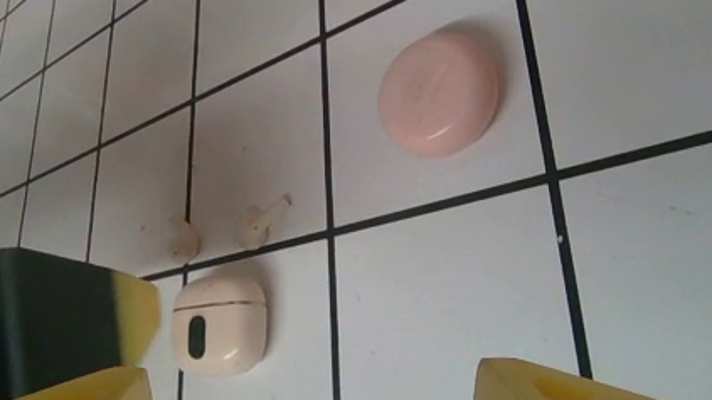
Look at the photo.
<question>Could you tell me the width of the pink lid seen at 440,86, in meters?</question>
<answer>It measures about 0.049 meters.</answer>
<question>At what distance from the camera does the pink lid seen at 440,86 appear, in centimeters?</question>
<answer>I'd say 24.9 centimeters.</answer>
